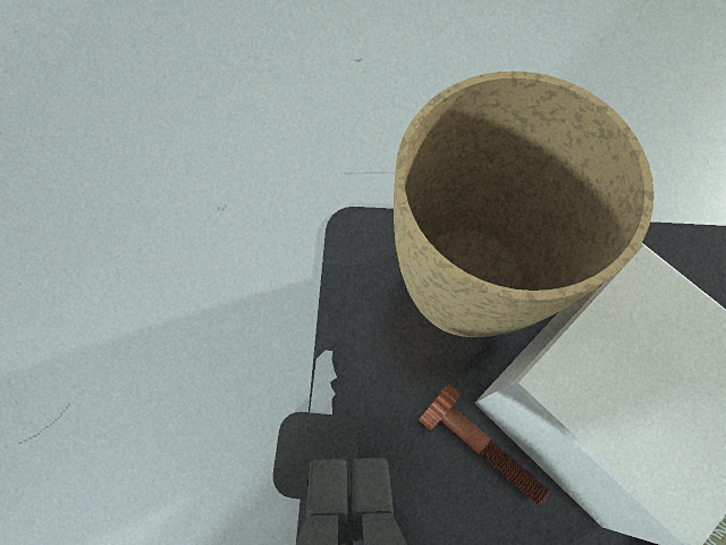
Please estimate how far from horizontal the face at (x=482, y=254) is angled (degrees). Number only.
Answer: 0
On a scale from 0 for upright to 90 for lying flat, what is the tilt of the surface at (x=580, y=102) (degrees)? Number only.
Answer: 2
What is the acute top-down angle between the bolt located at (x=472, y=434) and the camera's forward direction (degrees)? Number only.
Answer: 46
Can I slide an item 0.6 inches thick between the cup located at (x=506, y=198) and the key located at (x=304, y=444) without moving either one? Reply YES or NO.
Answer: YES
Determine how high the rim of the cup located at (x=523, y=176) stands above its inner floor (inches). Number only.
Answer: 2.7
